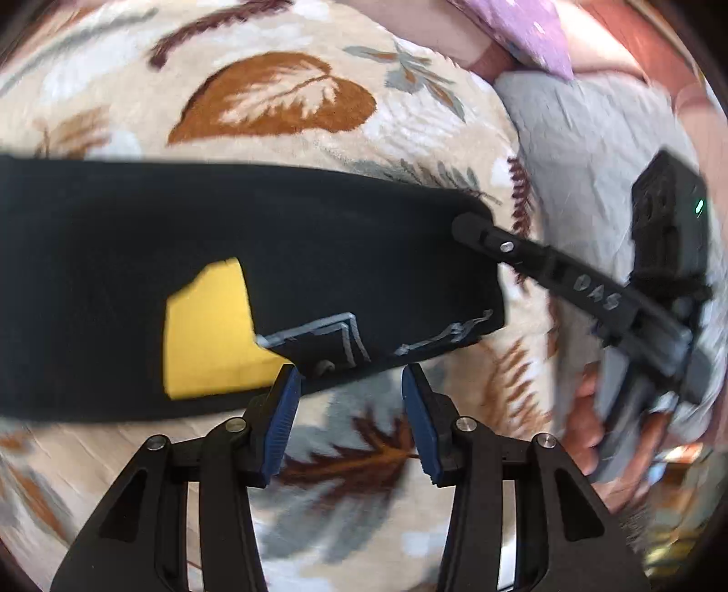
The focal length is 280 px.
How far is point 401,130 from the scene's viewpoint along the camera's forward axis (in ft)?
0.685

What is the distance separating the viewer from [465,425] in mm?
73

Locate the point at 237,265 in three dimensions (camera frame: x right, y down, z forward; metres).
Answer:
(-0.054, -0.016, 0.126)

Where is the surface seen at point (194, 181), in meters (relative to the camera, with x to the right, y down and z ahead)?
(-0.081, -0.061, 0.120)

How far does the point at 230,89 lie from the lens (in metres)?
0.145

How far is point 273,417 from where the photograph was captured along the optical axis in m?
0.080

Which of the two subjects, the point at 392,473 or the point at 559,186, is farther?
the point at 559,186

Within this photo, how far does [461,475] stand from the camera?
0.198 feet

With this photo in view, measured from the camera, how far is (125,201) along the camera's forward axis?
103mm

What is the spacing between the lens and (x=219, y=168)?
0.417 ft

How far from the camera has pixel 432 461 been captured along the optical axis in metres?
0.068

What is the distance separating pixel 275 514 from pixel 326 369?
0.311 feet

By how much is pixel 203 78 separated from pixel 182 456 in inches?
8.92

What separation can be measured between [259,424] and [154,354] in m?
0.068

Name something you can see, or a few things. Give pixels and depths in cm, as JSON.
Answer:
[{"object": "leaf-patterned blanket", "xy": [282, 95], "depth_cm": 16.3}]

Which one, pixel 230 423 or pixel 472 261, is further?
pixel 472 261

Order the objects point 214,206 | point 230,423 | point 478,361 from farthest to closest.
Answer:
point 478,361 > point 214,206 > point 230,423
